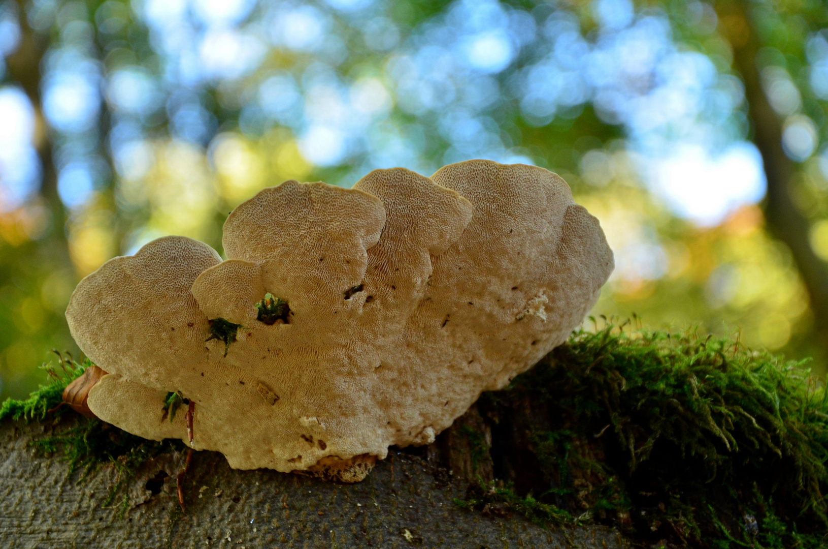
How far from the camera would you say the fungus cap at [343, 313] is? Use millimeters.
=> 147
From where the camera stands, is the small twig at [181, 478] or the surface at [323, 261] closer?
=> surface at [323, 261]
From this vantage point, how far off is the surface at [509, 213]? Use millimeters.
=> 157
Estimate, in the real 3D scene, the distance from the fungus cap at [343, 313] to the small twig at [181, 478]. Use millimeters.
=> 74
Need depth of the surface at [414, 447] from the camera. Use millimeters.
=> 183
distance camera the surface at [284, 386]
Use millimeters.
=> 156
